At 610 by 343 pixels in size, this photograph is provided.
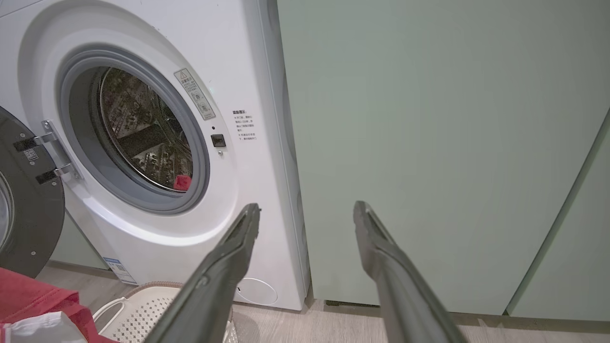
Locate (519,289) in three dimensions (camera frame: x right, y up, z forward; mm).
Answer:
(420, -226, 432)

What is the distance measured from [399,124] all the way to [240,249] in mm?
304

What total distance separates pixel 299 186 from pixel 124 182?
1.424 ft

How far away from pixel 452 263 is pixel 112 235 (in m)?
0.795

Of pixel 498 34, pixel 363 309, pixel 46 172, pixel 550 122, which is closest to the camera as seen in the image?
pixel 498 34

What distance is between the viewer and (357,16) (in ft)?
0.890

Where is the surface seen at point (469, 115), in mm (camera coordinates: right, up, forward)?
(219, 77, 301)

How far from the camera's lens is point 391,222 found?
405 mm

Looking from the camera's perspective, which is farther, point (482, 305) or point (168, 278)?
point (168, 278)

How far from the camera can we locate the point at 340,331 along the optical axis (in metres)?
0.559

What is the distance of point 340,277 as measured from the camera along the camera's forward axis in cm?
49.7

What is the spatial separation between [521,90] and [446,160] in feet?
0.399

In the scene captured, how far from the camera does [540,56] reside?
256 millimetres

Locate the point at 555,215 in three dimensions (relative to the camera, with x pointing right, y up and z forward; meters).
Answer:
(0.396, -0.065, 0.347)

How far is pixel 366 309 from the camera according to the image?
1.977 feet

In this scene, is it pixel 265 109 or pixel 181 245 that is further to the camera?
pixel 181 245

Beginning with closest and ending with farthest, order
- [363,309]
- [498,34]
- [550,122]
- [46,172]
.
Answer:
[498,34], [550,122], [46,172], [363,309]

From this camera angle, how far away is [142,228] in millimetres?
567

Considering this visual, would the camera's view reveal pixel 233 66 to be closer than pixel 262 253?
Yes

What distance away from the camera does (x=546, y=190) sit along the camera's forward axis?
331mm

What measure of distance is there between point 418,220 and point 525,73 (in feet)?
0.819

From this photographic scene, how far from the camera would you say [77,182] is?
1.727 feet

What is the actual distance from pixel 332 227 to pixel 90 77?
53.6 centimetres
